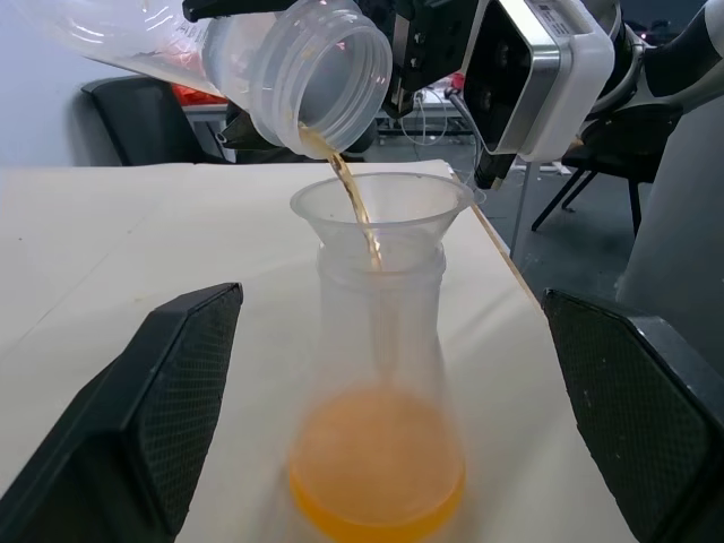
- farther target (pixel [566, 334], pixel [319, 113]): pixel [319, 113]
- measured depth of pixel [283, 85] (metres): 0.141
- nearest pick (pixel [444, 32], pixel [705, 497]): pixel [705, 497]
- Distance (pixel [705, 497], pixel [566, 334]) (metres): 0.037
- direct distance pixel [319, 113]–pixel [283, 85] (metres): 0.017
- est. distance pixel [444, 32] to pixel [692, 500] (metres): 0.142
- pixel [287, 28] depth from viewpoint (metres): 0.138
